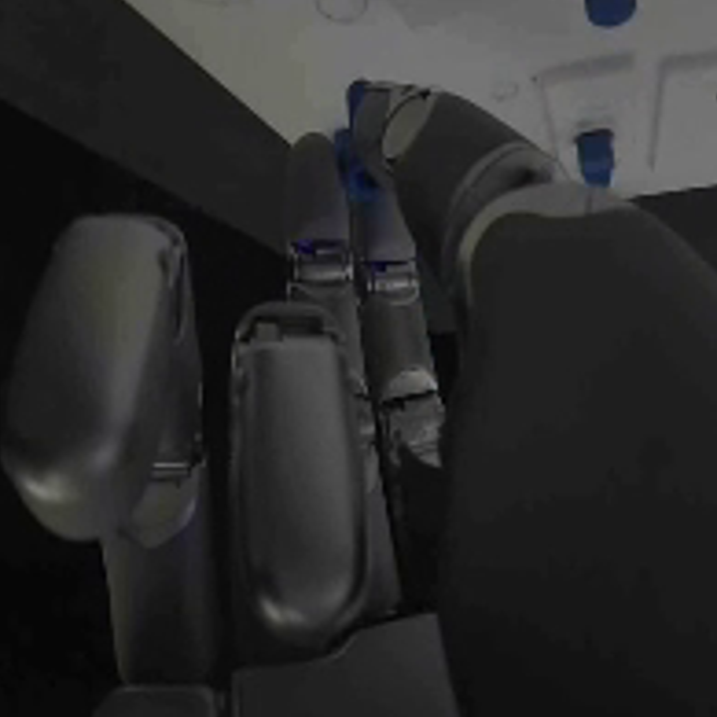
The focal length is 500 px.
How far does the spot at pixel 362,5 lie from the point of view of this shot? Answer: 19.1 cm
Could you tell me how far apart the spot at pixel 553,27 and the spot at pixel 204,137 really are? Answer: 21.0 cm
Camera-to-spot at pixel 204,137 range? Answer: 29.3 cm
The spot at pixel 196,42: less than 40 cm from camera? Return a boolean. Answer: True
